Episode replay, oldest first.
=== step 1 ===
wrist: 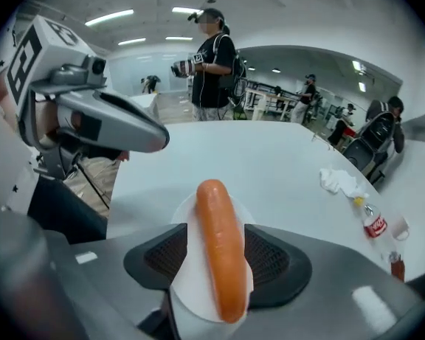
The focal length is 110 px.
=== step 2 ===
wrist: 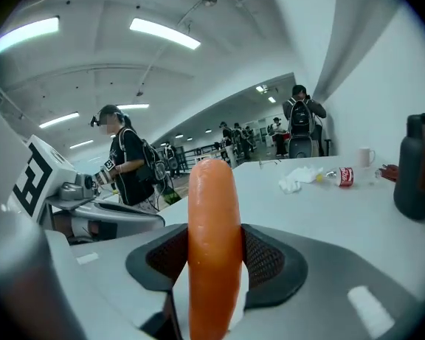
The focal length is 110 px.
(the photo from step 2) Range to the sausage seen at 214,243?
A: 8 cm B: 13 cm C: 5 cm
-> A
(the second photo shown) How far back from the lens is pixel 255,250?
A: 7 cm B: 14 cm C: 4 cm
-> A
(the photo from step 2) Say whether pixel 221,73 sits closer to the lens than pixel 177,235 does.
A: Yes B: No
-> B
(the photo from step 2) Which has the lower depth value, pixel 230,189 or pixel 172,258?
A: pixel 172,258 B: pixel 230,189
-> A
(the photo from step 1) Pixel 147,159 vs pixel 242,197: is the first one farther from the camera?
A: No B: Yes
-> B
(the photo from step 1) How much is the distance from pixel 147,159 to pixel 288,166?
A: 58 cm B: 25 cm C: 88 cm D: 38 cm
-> D
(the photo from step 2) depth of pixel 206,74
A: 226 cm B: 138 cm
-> A
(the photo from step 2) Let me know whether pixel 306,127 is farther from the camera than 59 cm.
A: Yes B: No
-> A
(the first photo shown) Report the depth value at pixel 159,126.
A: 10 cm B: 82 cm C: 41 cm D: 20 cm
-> A
